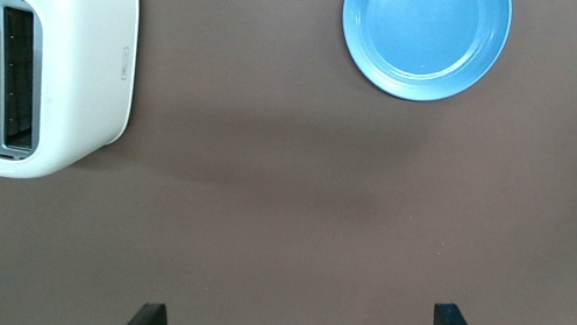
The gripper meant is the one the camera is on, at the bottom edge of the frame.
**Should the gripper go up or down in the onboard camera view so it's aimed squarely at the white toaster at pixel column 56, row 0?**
Up from the camera's view.

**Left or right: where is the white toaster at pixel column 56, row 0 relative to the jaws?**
Left, I think.

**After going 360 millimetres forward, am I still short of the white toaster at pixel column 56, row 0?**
nope

